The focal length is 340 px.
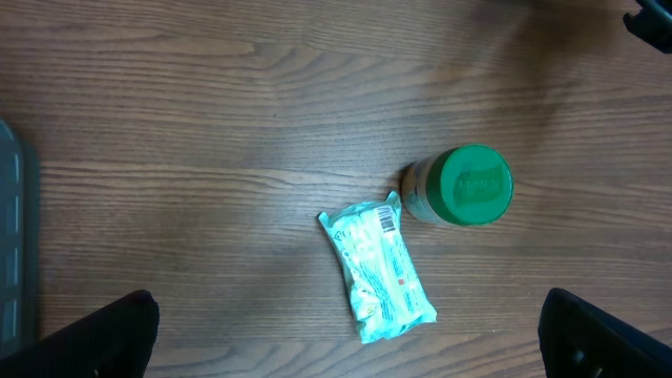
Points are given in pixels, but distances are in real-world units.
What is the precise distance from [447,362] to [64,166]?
0.404 m

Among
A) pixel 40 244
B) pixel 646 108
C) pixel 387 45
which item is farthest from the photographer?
pixel 646 108

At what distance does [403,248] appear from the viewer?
1.039 ft

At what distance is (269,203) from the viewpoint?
32.2cm

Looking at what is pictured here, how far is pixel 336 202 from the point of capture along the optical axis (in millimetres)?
334

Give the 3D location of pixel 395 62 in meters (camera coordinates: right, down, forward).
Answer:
(0.061, -0.133, 0.355)

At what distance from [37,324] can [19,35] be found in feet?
0.811

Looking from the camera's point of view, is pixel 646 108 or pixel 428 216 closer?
pixel 428 216

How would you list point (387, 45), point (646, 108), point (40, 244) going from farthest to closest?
point (646, 108) → point (387, 45) → point (40, 244)

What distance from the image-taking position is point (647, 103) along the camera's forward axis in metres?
0.415

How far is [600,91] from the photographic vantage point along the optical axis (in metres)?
0.403

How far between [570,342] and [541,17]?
0.434 meters

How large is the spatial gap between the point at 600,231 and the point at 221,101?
43.9cm

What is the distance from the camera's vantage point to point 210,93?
0.318 m

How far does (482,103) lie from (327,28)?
18.5cm

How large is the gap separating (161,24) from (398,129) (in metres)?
0.247

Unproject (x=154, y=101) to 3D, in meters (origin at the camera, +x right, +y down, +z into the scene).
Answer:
(-0.166, -0.081, 0.309)

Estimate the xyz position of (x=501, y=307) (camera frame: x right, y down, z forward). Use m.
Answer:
(0.175, 0.125, 0.361)

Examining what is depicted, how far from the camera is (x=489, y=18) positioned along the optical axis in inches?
14.99

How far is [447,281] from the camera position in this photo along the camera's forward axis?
1.152 feet

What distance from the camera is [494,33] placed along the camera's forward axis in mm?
380

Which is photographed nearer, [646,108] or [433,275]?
[433,275]

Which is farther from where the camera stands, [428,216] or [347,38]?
[347,38]
